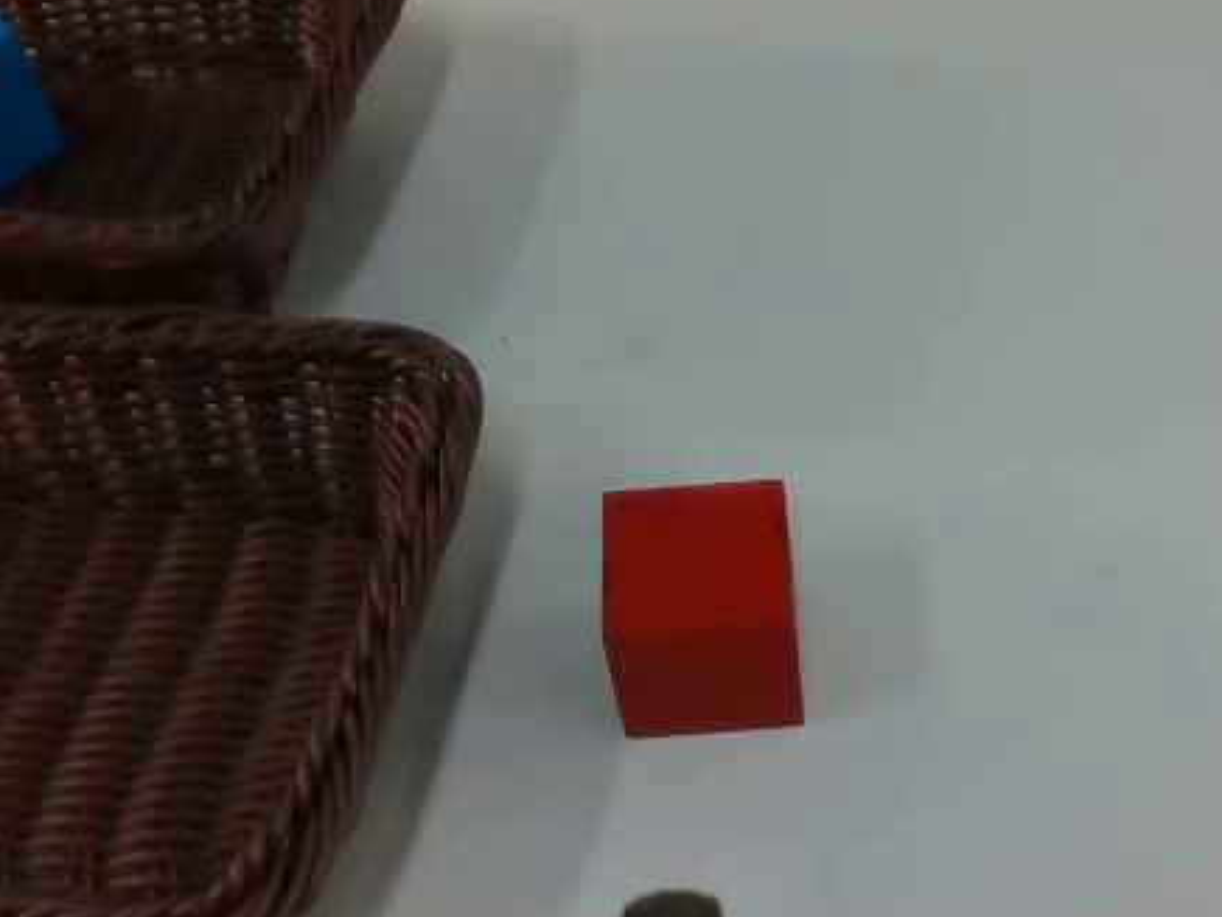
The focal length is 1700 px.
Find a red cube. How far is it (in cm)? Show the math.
Position in the image: (702, 621)
Edge pixels: (689, 489), (707, 729)
Span in the image = √((707 − 689)² + (729 − 489)²) = 241 px
Actual span ≈ 6.5 cm
Depth = focal length × actual span ÷ span in the image = 1700 × 6.5 ÷ 241 = 45.9 cm
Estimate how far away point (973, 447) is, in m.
0.53
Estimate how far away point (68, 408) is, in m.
0.50
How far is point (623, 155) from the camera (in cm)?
63.5
